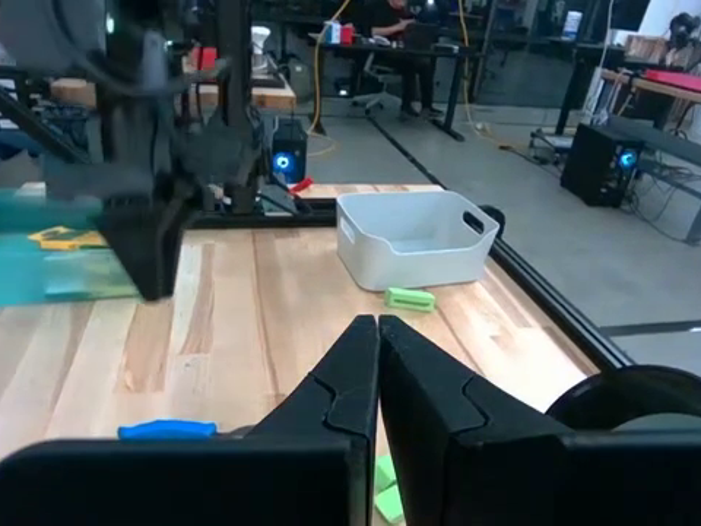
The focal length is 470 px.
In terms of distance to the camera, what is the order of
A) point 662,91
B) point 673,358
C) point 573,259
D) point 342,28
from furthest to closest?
point 342,28
point 662,91
point 573,259
point 673,358

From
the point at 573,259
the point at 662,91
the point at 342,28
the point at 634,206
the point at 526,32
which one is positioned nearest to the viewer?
the point at 573,259

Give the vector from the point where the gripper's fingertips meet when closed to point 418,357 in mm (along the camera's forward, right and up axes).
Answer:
(-27, 4, 1)

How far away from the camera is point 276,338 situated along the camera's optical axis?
51.0 cm

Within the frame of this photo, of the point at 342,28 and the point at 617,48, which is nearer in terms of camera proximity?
the point at 617,48

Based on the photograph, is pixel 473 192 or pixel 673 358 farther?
pixel 473 192

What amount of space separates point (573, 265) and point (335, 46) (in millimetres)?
2936

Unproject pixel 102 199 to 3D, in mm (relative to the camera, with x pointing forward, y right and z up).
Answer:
(294, -156, 40)

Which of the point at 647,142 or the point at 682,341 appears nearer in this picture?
the point at 682,341

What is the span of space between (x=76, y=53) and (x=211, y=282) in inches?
13.76

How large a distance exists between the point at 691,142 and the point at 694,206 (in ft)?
1.523

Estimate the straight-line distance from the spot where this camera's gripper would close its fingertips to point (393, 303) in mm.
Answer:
474

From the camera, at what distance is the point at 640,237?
117.58 inches

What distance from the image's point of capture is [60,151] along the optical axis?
613 millimetres

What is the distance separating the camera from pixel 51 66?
10.76 inches

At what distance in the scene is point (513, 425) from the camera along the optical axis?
60 mm

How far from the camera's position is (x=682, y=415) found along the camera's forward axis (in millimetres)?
240

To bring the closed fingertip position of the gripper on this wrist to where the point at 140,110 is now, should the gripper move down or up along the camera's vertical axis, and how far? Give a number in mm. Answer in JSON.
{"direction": "up", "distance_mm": 128}

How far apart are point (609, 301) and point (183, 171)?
2.356m

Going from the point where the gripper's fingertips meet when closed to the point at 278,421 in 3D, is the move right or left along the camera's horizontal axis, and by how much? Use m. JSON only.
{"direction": "left", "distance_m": 0.018}

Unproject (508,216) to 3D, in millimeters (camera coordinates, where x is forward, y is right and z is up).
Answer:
(3057, 1012, 295)

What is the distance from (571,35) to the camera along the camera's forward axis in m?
3.944

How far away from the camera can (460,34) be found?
176.35 inches

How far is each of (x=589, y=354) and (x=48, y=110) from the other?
1.771 meters

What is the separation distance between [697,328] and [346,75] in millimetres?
3711

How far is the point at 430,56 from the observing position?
429.5 cm

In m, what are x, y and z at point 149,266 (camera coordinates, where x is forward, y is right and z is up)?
(0.355, -0.151, -0.003)
